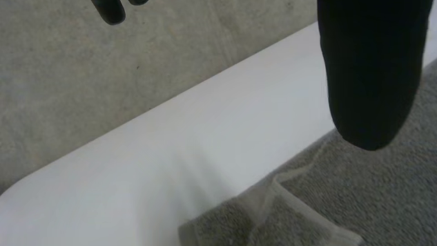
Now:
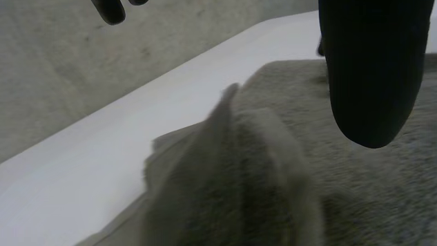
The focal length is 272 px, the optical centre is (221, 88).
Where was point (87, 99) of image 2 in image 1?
[240, 47]
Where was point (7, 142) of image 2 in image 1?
[183, 77]
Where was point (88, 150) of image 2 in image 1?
[269, 90]
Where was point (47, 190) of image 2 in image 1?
[253, 117]
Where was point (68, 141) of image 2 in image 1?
[237, 81]
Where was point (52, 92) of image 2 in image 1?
[215, 39]
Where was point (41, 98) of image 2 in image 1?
[208, 43]
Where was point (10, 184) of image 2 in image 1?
[206, 109]
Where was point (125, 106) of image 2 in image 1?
[279, 56]
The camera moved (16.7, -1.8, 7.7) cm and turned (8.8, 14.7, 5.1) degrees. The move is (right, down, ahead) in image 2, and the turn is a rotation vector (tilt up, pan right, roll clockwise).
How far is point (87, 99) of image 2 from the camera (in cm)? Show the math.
Match in image 1: (240, 47)
Lens distortion: small
Without the rotation = (240, 47) rotated by (-8.8, -14.7, -5.1) degrees = (168, 91)
Disparity in x = 168 − 87 = 81 px
Pixels from centre = 168 − 221 = -53 px
Depth = (focal length × move right − pixels from centre × move ahead) / disparity = (272 × 16.7 − (-53) × 7.7) / 81 = (4542.4 − (-408.1)) / 81 = 4950.5 / 81 = 61.1 cm
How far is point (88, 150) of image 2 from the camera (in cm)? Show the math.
Match in image 1: (269, 90)
Lens distortion: small
Without the rotation = (269, 90) rotated by (-8.8, -14.7, -5.1) degrees = (201, 131)
Disparity in x = 201 − 88 = 113 px
Pixels from centre = 201 − 221 = -20 px
Depth = (focal length × move right − pixels from centre × move ahead) / disparity = (272 × 16.7 − (-20) × 7.7) / 113 = (4542.4 − (-154)) / 113 = 4696.4 / 113 = 41.6 cm
